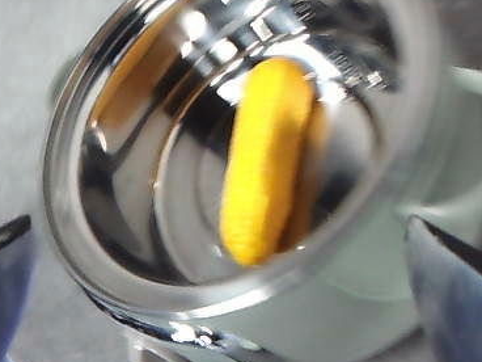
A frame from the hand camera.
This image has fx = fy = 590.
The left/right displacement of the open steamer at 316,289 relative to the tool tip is 0.039 metres to the right.
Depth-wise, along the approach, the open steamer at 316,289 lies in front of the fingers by 0.085 metres.
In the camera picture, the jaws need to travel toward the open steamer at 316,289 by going down.
